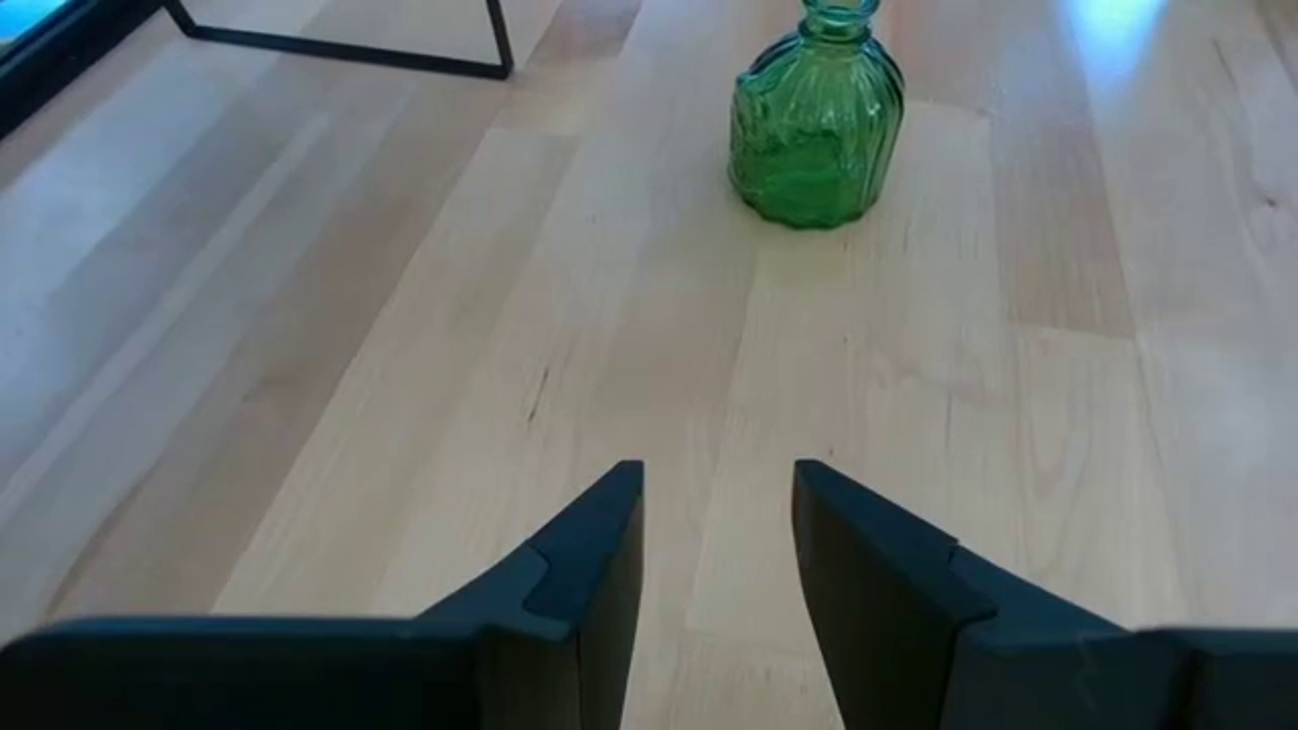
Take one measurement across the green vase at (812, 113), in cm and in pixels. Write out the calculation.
True span ≈ 6.3 cm
Edge pixels: (733, 113), (901, 113)
Span in pixels = 901 - 733 = 168 px
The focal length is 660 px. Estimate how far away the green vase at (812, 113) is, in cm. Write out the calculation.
Depth = focal length * true span / span in pixels = 660 * 6.3 / 168 = 24.8 cm
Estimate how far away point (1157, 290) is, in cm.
24.9
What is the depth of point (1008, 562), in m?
0.195
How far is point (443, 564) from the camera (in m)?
0.200
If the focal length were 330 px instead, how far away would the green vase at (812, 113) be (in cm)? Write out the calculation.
Depth = focal length * true span / span in pixels = 330 * 6.3 / 168 = 12.4 cm
